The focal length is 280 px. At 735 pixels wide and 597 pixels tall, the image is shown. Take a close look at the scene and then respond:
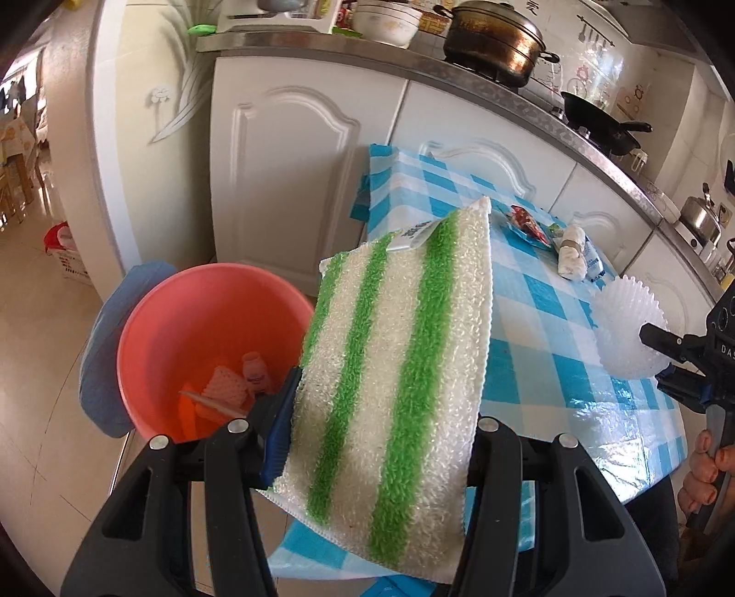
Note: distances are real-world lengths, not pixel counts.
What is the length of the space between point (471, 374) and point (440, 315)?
0.021m

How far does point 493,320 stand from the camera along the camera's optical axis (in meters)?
0.218

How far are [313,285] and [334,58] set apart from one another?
594mm

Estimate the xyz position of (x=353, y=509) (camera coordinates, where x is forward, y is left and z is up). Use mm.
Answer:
(65, 3, -60)

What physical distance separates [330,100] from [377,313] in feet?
1.710

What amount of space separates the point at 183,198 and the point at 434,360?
77.5 cm

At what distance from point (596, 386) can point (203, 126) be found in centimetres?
90.8

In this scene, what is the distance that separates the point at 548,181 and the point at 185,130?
0.857 meters

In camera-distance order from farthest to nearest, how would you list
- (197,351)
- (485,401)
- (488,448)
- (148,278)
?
(197,351)
(148,278)
(485,401)
(488,448)

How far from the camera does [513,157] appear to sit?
0.474 metres

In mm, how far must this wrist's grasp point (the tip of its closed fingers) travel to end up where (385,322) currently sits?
44

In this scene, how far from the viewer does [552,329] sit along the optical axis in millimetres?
237

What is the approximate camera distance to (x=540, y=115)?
37.4 cm

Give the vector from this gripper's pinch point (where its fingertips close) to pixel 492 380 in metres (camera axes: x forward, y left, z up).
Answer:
(0.045, -0.090, -0.021)

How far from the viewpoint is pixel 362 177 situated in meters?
0.557

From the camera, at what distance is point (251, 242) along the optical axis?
0.708 m

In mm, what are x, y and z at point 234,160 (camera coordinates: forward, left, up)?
(538, 295, 320)

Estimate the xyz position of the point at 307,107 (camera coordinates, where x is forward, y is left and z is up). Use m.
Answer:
(0.452, 0.109, 0.378)

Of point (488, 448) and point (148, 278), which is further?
point (148, 278)

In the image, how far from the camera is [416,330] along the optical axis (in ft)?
0.282

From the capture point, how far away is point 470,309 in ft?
0.263

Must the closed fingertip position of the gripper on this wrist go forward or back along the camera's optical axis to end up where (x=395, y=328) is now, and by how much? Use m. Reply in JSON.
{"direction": "back", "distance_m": 0.039}

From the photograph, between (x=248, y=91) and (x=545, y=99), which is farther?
(x=545, y=99)

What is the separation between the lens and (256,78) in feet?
1.319

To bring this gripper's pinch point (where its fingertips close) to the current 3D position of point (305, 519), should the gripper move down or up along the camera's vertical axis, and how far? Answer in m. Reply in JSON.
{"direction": "down", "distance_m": 0.037}

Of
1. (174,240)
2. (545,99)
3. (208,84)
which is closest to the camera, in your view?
(208,84)

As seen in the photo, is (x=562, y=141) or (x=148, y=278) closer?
(x=148, y=278)
